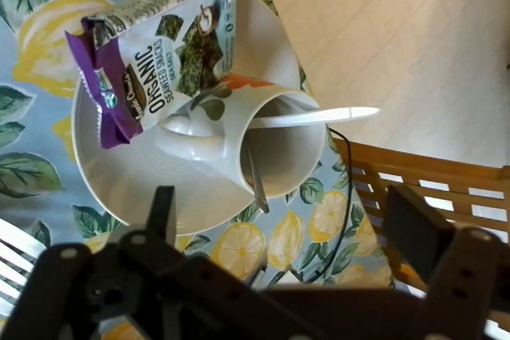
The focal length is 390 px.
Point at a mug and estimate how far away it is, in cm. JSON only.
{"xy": [202, 124], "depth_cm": 29.9}
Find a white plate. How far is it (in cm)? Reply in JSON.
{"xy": [124, 170], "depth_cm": 32.5}
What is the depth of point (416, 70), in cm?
187.4
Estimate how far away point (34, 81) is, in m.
0.278
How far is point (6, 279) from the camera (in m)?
0.305
